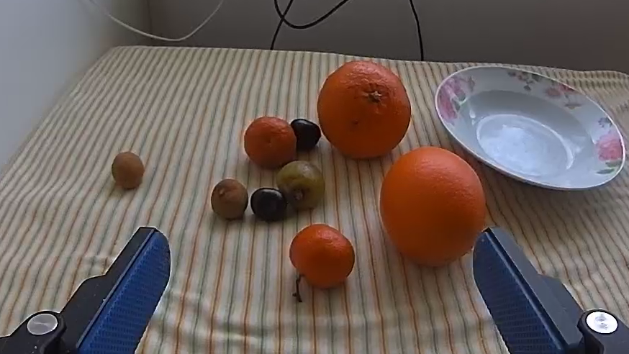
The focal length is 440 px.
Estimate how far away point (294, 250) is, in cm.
23.8
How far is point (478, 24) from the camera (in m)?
0.63
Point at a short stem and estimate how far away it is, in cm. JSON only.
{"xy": [297, 290], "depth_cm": 24.4}
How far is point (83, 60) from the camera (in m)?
0.44
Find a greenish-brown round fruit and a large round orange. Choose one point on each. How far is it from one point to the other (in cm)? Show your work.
Greenish-brown round fruit: at (302, 183), depth ≈ 29.0 cm
Large round orange: at (365, 108), depth ≈ 31.7 cm
Gap in the image plane ≈ 6.7 cm
Depth gap = 31.7 - 29.0 = 2.7 cm
Total distance = √(gap in the image plane² + depth gap²) = √(6.7² + 2.7²) = 7.2 cm
